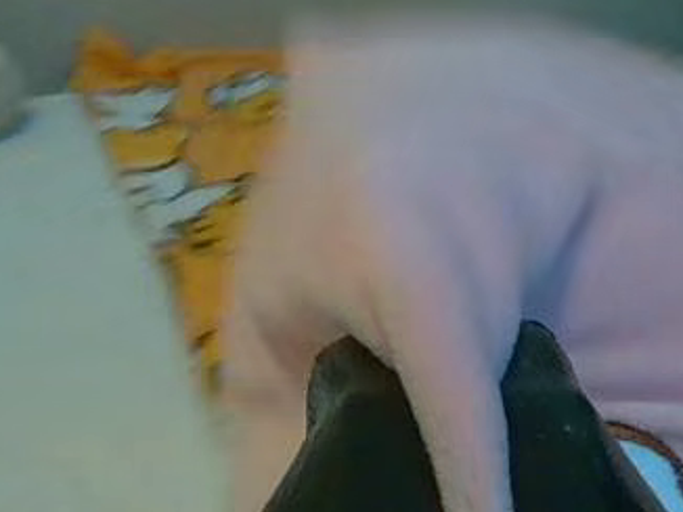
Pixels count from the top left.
How far is the spot at pixel [45, 372] from where the picture was taken?
A. 58.2 centimetres
B. 30.6 centimetres
A
Estimate the distance between the camera and the spot at pixel [179, 181].
A. 54.6 centimetres
B. 84.7 centimetres
B
Say the depth of the spot at pixel [468, 471].
A. 6.4 centimetres
B. 13.1 centimetres
C. 3.1 centimetres
D. 1.5 centimetres
A
Depth reading at the spot at pixel [392, 221]?
A. 8.6 centimetres
B. 5.2 centimetres
A
Tell me how far into the scene the spot at pixel [650, 387] sits, measured from the camera.
A. 40.8 centimetres
B. 11.1 centimetres
C. 78.1 centimetres
D. 21.3 centimetres
B
What is the true 3D distance from the spot at pixel [679, 508] to the spot at pixel [45, 372]?
A. 18.6 centimetres
B. 54.1 centimetres
C. 31.7 centimetres
B
Is the spot at pixel [334, 385] farther from the camera than the spot at pixel [679, 508]?
A. Yes
B. No
B
